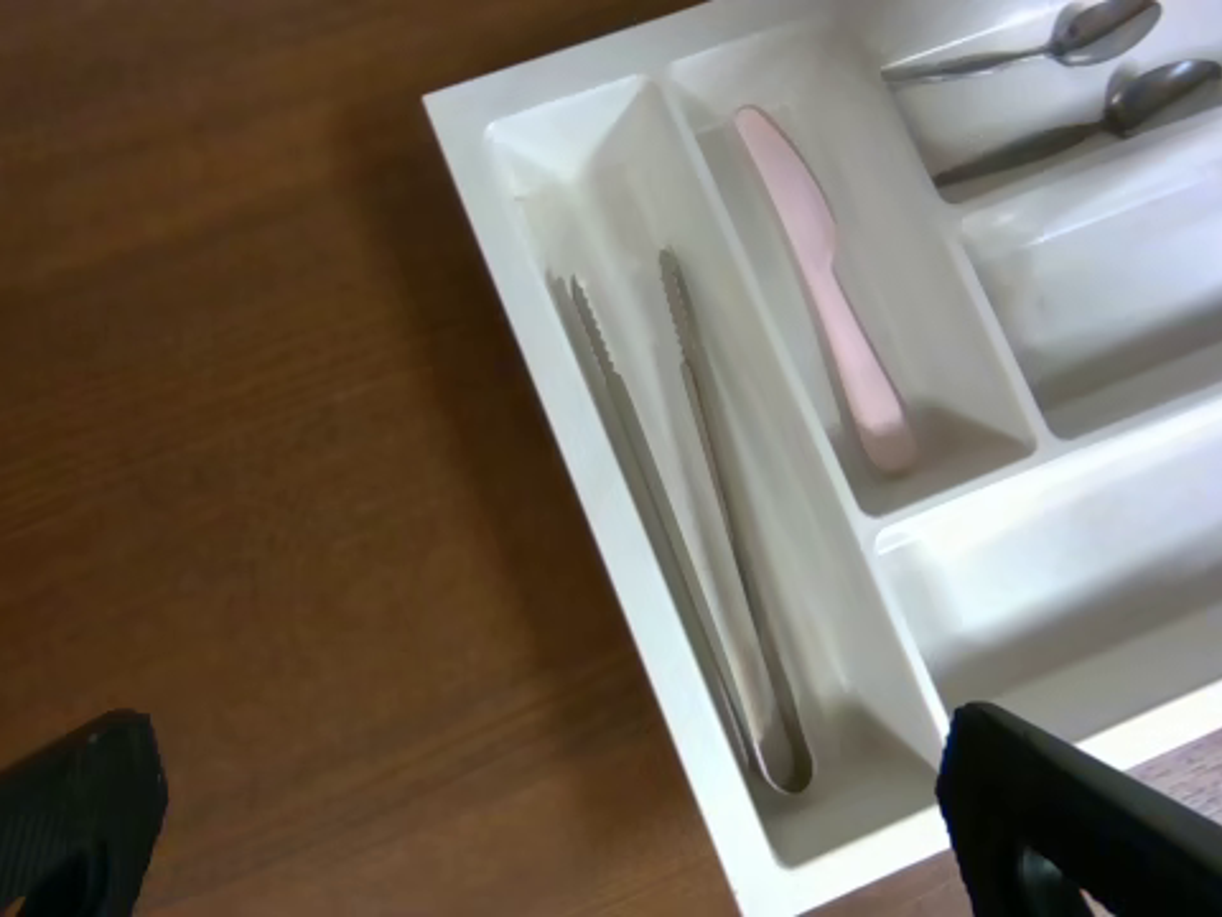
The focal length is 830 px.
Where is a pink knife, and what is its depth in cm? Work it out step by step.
Pixel: (790, 182)
Opposite edges: (760, 110), (902, 470)
Span in the image = sqrt((902 - 760)^2 + (470 - 110)^2) = 387 px
Real span: about 17.3 cm
Distance from the camera = focal length * real span / span in the image = 830 * 17.3 / 387 = 37.1 cm
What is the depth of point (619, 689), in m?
0.344
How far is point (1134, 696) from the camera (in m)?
0.313
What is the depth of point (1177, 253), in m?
0.377
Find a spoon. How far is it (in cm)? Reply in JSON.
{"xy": [1169, 85], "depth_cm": 37.5}
